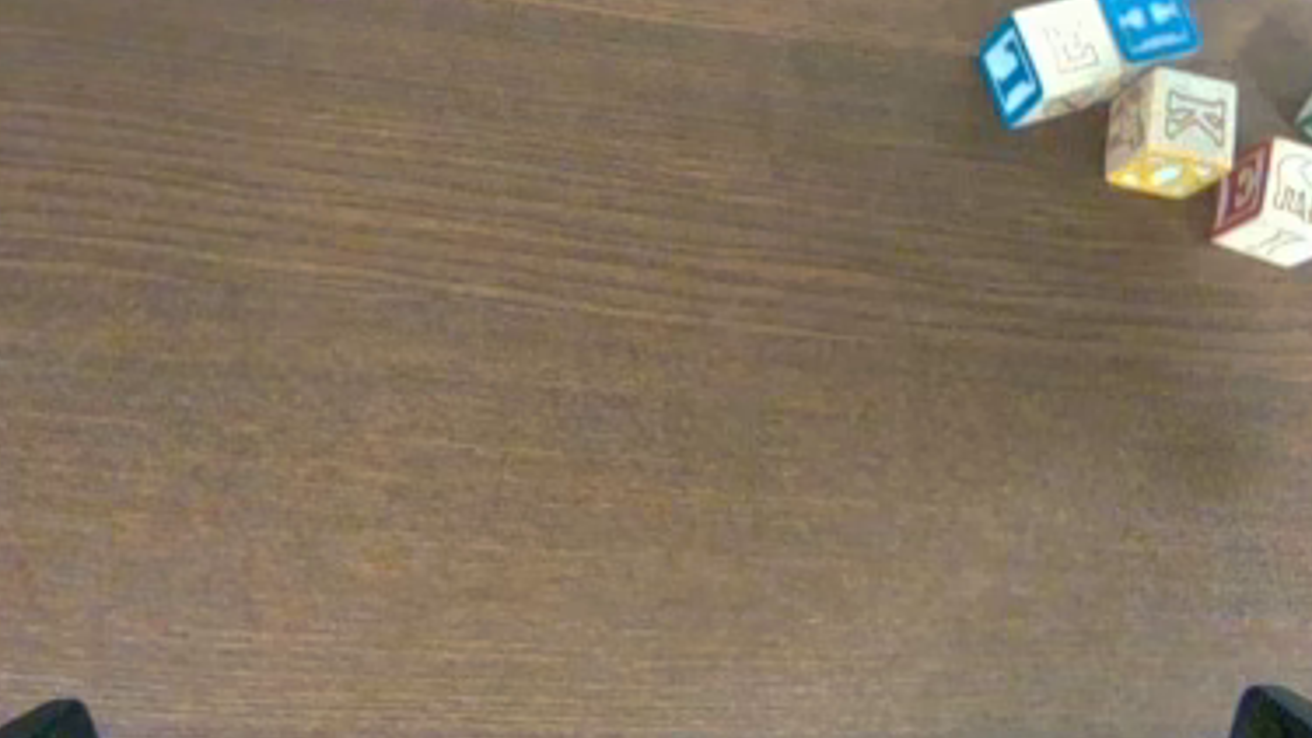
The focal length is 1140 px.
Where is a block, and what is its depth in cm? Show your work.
Position in the image: (1289, 183)
Endpoints: (1273, 259), (1302, 144)
Size in the image = √((1302 − 1273)² + (259 − 144)²) = 119 px
True size ≈ 3.9 cm
Distance from the camera = focal length × true size / size in the image = 1140 × 3.9 / 119 = 37.4 cm
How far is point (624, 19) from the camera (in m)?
0.385
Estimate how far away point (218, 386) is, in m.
0.340
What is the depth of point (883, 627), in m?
0.351
